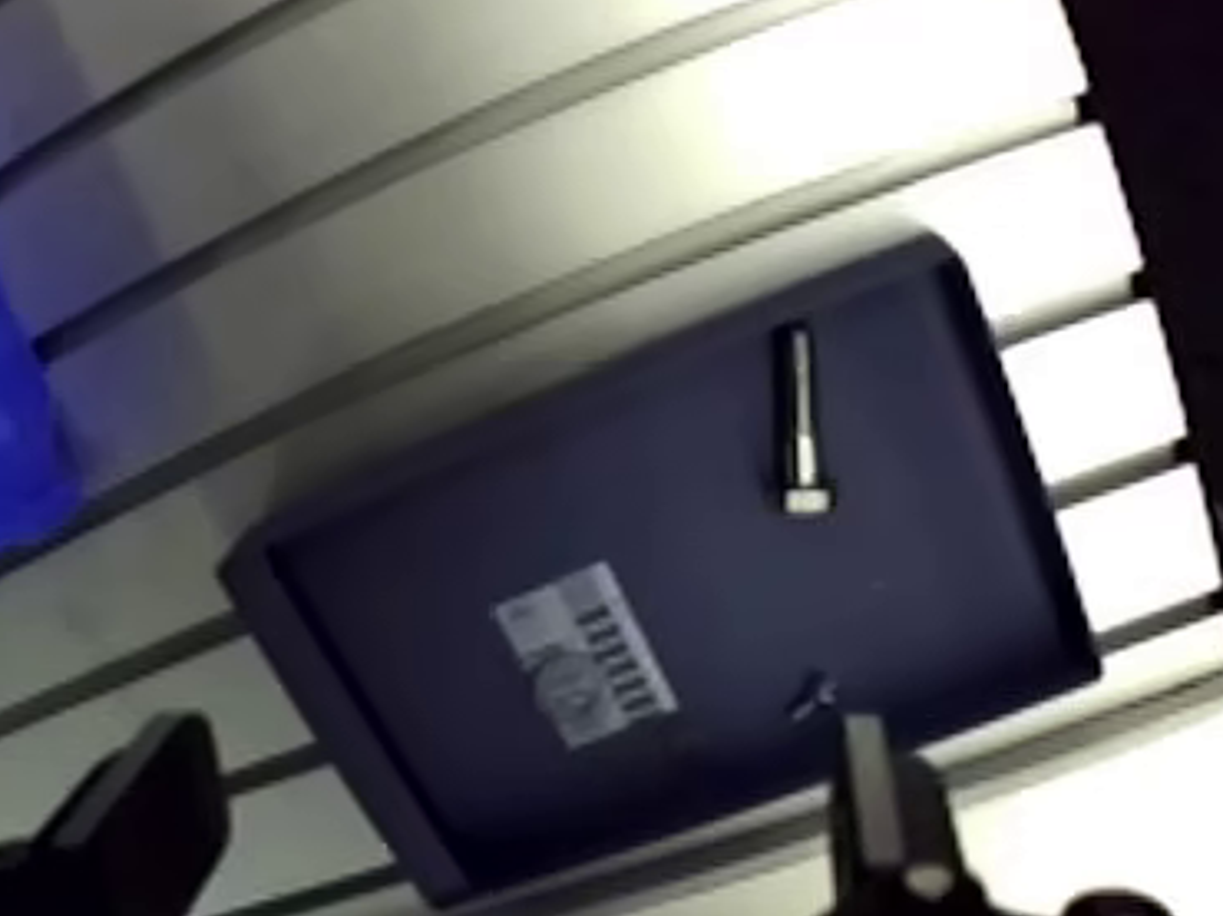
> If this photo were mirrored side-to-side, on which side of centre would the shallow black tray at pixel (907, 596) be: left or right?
left
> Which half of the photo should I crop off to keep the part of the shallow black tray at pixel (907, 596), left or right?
left
